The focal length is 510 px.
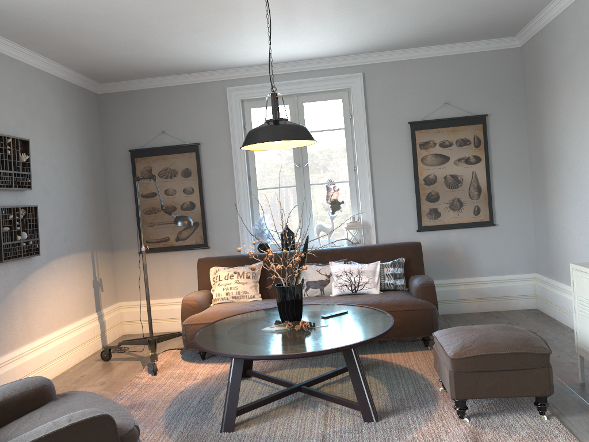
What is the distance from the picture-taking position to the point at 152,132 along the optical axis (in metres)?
5.53

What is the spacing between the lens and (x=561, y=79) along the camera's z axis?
14.1ft

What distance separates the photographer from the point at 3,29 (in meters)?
3.76

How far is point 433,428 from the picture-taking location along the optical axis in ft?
9.02

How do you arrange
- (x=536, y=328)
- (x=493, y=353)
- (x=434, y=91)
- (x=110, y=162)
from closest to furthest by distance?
(x=493, y=353) < (x=536, y=328) < (x=434, y=91) < (x=110, y=162)

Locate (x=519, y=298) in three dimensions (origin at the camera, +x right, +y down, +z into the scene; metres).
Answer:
(2.30, 0.83, 5.21)

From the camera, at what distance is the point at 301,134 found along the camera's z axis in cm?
314

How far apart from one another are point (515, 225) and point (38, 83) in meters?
4.73

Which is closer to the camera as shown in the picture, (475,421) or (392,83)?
(475,421)

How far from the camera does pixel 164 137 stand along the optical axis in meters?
5.52

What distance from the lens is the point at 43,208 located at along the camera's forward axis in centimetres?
438

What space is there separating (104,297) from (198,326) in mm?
1650

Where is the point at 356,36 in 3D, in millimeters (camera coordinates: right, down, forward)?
(567, -1644, 4633)

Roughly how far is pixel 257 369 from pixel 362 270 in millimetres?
1240

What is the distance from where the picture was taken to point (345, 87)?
5.31 m

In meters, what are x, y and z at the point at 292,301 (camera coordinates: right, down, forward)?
(-0.01, 0.54, 3.27)

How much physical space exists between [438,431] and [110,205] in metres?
4.22

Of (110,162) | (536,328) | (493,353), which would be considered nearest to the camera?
(493,353)

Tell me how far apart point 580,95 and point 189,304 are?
3.59 meters

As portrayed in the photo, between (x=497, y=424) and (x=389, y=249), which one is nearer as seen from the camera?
(x=497, y=424)

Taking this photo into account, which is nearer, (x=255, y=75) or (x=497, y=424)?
(x=497, y=424)

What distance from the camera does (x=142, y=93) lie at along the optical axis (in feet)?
18.1

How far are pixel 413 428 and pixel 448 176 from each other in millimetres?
3053
